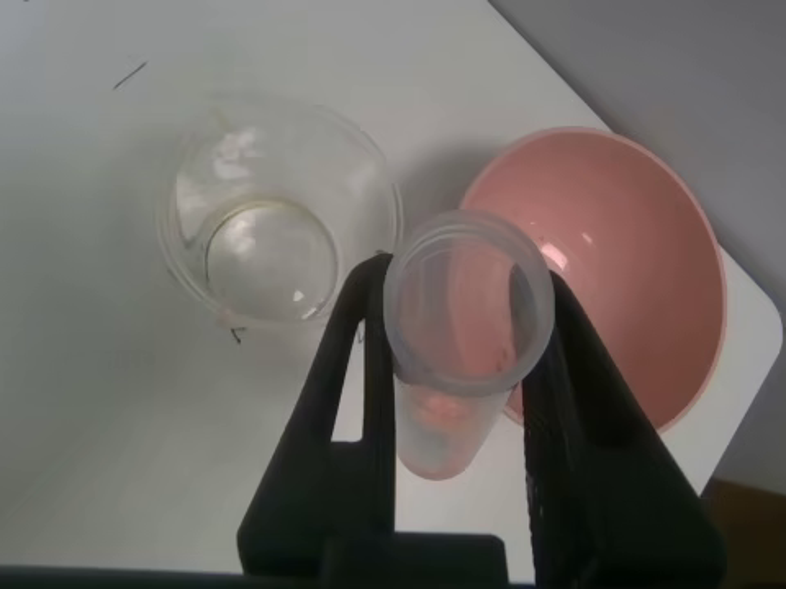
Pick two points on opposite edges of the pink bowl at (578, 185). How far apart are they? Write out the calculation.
Actual size ≈ 14.3 cm
Edges: (524, 138), (716, 359)
Size in the image = √((716 - 524)² + (359 - 138)²) = 293 px
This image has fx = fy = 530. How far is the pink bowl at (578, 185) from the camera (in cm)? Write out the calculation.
Distance = focal length · actual size / size in the image = 530 · 14.3 / 293 = 25.9 cm
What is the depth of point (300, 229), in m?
0.28
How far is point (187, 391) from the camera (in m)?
0.25
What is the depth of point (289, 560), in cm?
6.7
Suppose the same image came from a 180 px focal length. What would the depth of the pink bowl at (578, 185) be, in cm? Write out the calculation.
Distance = focal length · actual size / size in the image = 180 · 14.3 / 293 = 8.8 cm
